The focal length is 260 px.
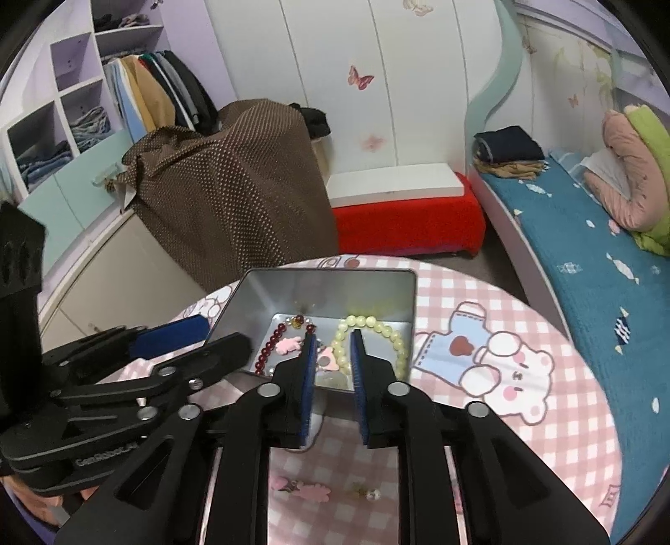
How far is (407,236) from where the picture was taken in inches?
44.90

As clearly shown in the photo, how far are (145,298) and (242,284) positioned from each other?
78.1cm

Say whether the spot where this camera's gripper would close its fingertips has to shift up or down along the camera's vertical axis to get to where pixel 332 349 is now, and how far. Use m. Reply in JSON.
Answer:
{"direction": "down", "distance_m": 0.024}

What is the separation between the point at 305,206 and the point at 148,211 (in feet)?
1.900

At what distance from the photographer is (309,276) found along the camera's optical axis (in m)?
0.211

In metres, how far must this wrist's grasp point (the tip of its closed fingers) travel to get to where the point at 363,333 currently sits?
0.103

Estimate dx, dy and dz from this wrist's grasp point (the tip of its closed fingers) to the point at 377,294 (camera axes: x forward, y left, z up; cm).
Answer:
(7.5, -3.6, 2.4)

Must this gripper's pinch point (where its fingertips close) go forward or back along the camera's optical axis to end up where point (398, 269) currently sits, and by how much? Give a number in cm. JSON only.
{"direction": "forward", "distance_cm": 5.2}

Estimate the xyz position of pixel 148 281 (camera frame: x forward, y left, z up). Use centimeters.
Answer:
(75.9, 64.7, -0.6)

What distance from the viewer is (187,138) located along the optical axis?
0.857 metres

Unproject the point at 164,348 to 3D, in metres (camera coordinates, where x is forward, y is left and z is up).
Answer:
(0.137, 0.105, -0.044)

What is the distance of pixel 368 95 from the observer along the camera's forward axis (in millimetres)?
1017

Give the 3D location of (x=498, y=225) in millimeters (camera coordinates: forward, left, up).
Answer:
(886, -689, 219)

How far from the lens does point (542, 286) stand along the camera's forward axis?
0.560 metres

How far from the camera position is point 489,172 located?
3.080 feet

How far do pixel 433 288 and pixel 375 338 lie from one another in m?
0.081

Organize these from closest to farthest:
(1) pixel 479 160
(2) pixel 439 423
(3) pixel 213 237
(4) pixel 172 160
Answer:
(2) pixel 439 423
(4) pixel 172 160
(3) pixel 213 237
(1) pixel 479 160

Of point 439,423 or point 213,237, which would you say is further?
point 213,237

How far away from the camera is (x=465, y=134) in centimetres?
104.5

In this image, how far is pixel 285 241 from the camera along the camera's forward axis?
2.486 feet

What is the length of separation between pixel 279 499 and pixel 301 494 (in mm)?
19

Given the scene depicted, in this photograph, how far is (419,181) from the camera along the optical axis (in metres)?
1.078

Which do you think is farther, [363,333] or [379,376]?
[363,333]

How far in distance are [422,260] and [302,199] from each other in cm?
69.5

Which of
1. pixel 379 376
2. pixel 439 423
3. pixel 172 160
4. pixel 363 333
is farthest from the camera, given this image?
pixel 172 160

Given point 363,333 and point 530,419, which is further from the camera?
point 363,333

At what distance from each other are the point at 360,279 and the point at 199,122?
1.237 meters
